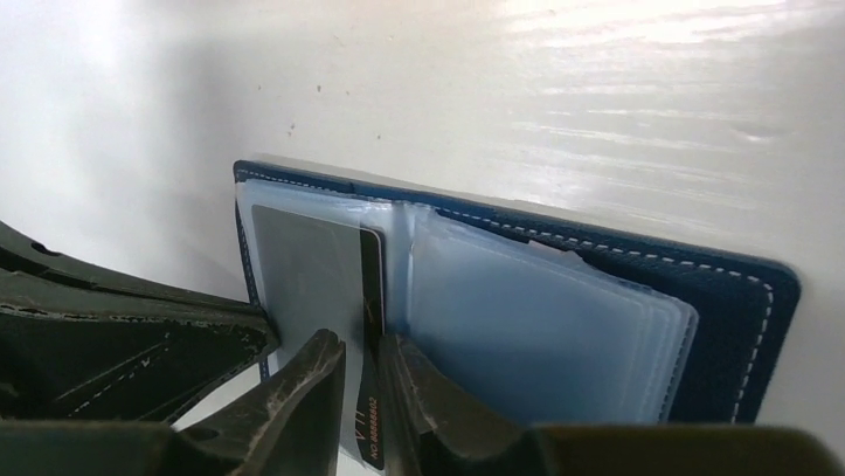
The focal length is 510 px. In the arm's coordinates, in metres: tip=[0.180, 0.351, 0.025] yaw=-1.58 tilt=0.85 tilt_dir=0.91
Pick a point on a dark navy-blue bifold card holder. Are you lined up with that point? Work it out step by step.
Dark navy-blue bifold card holder: pixel (740, 289)
Spot straight below the gripper: (367, 337)
Gap right in the image ≈ 0.084 m
Gap up in the image ≈ 0.040 m
Image right, in the arm's axes = (cos(yaw), sin(yaw)) = (cos(-1.58), sin(-1.58)) = (-0.009, -1.000)
Image up, in the arm's axes = (-sin(yaw), cos(yaw)) = (1.000, -0.009)
Move = gap right · image right + gap up · image up = 0.084 · (-0.009, -1.000) + 0.040 · (1.000, -0.009) = (0.039, -0.084) m
Goal = tip + move = (0.180, 0.351) + (0.039, -0.084) = (0.219, 0.267) m
Distance to move = √(0.039² + (-0.084)²) = 0.093 m
Lined up (within 0.02 m)? 0.093 ≥ 0.02, so no
